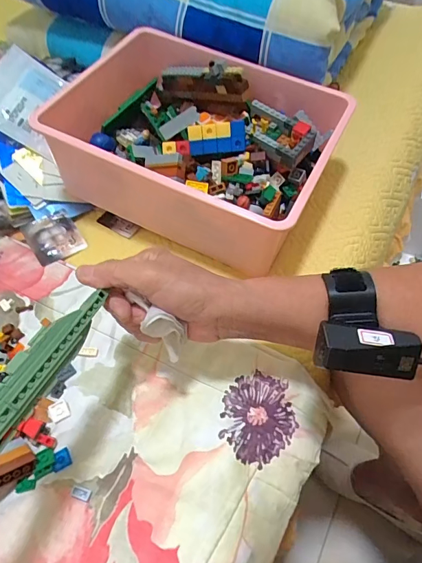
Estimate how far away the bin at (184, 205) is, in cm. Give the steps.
Endpoints: (47, 101), (299, 219)
True size ≈ 35.0 cm
Apparent size = √((299 − 47)² + (219 − 101)²) = 278 px
Focal length ≈ 410 px
Depth = focal length × true size / apparent size = 410 × 35.0 / 278 = 51.6 cm
